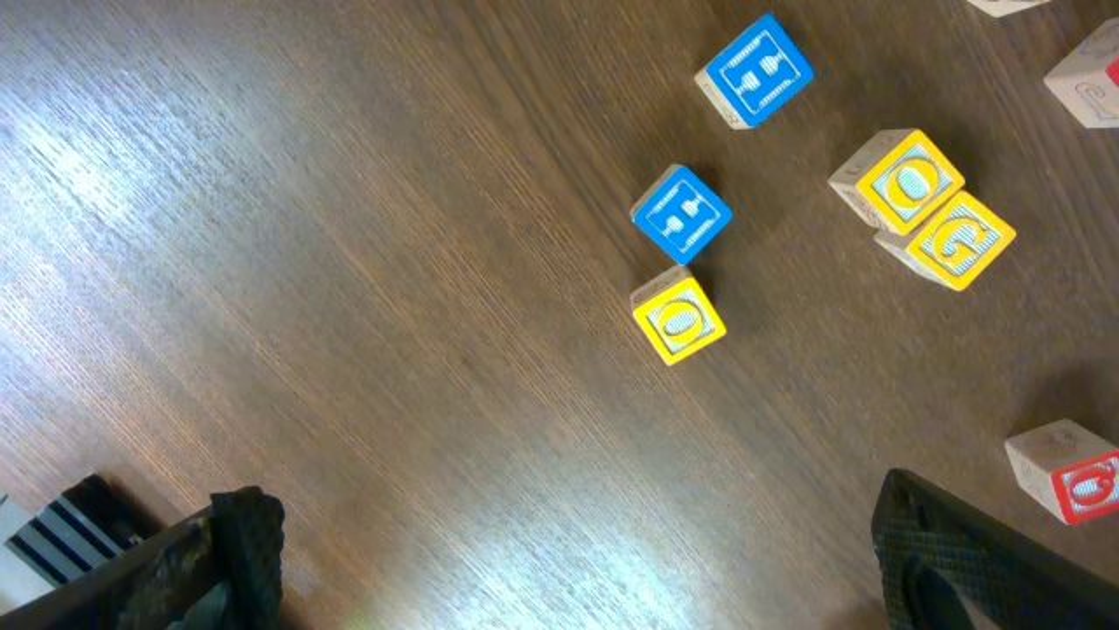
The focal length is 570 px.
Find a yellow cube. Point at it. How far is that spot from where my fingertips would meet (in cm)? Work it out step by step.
Where the fingertips would meet: at (555, 517), depth ≈ 9.5 cm
Yellow cube: at (674, 312), depth ≈ 24.5 cm
Forward = object depth - fingertip depth = 24.5 - 9.5 = 15.0 cm
Right of the fingertips ≈ 5.0 cm
Down from the fingertips ≈ -3.5 cm
Distance = √(forward² + right² + down²) = √(15.0² + 5.0² + (-3.5)²) = 16.2 cm
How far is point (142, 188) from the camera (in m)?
0.282
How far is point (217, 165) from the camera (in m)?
0.275
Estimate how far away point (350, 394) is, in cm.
30.3
